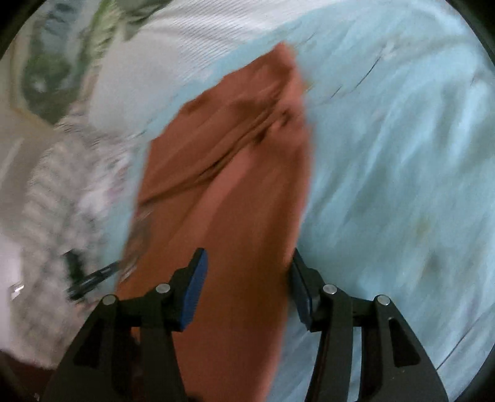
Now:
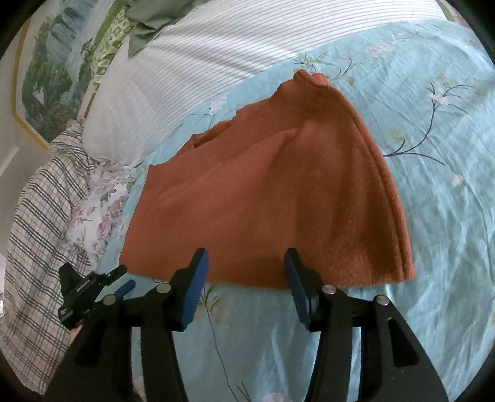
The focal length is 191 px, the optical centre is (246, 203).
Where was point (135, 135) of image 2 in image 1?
[137, 107]
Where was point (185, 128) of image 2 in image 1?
[179, 98]
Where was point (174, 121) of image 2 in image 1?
[171, 92]
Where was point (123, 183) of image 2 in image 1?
[128, 152]
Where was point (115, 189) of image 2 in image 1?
[120, 158]
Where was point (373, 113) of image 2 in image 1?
[319, 70]
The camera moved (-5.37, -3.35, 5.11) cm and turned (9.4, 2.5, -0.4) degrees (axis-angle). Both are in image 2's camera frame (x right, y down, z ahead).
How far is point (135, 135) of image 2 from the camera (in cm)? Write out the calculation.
Match in image 1: (137, 107)
Lens distortion: too large to triangulate
Depth ≈ 55.5 cm
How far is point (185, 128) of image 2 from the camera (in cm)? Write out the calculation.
Match in image 1: (179, 98)
Lens distortion: too large to triangulate
Depth ≈ 44.2 cm
